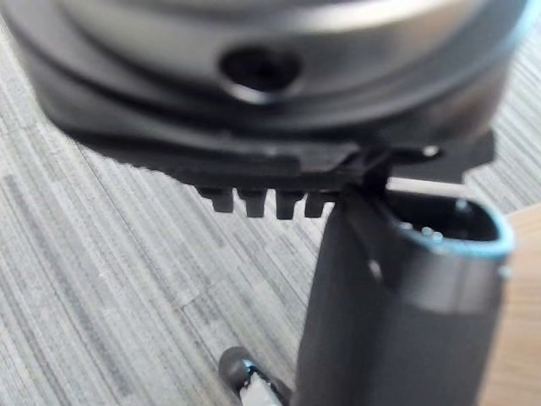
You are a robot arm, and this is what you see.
> Where along the depth axis is point [64, 292], counting from the camera? Use a full sentence.
The range from the camera to point [64, 292] is 43.3 cm.
> If I'm looking through this camera, how far away is point [89, 302]? Use a full sentence.
From the lens, point [89, 302] is about 43.7 cm away.
> Distance of point [457, 91] from the lens? Use a full sentence.
By my estimate, point [457, 91] is 4.1 cm from the camera.
> Give the range difference of point [30, 326] relative to point [186, 170]. Use a full sentence.
Taking point [186, 170] as the reference, point [30, 326] is farther away by 34.9 cm.
